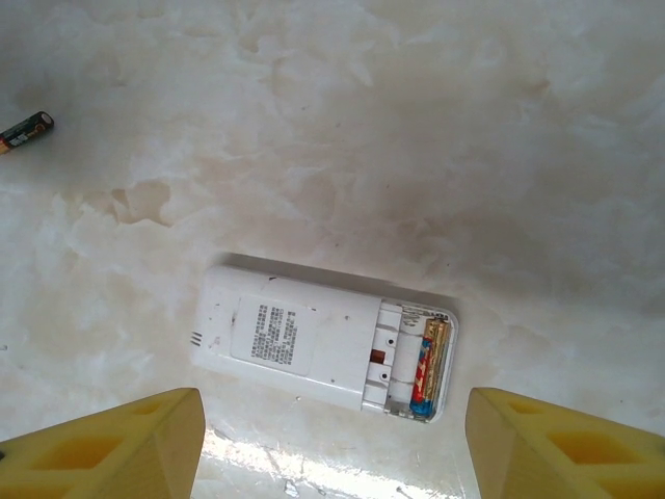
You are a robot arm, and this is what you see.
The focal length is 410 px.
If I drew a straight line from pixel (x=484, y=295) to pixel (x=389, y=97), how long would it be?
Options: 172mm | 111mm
111mm
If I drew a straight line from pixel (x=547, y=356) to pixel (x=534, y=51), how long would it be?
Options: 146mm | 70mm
146mm
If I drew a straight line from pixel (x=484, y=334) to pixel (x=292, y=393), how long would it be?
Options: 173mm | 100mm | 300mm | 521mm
100mm
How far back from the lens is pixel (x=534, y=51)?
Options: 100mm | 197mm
197mm
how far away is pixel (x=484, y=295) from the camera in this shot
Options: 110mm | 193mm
193mm
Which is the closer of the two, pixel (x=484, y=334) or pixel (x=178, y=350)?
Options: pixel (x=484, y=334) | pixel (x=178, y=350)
pixel (x=484, y=334)
